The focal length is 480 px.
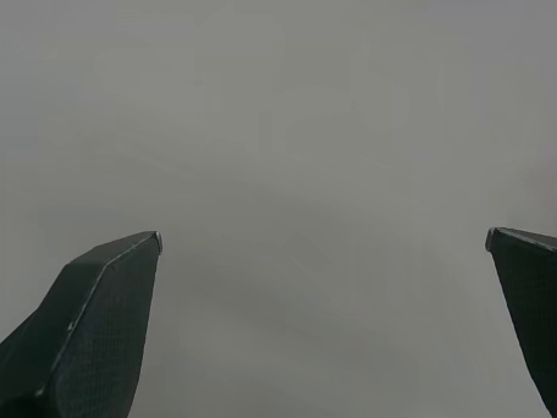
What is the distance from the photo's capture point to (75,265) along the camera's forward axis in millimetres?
74

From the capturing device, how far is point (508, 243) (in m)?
0.092

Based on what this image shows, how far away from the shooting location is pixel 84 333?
0.208 feet

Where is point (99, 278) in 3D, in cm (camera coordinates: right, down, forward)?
(-2.6, 1.0, 7.0)

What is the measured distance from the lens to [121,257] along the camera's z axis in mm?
79

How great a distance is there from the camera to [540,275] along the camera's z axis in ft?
0.269

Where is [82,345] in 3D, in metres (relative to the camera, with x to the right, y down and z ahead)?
(-0.026, 0.018, 0.062)

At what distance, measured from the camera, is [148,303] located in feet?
0.302

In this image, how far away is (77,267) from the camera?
73 mm

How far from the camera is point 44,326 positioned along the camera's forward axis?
0.204ft

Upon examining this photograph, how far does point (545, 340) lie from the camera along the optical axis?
3.16 inches
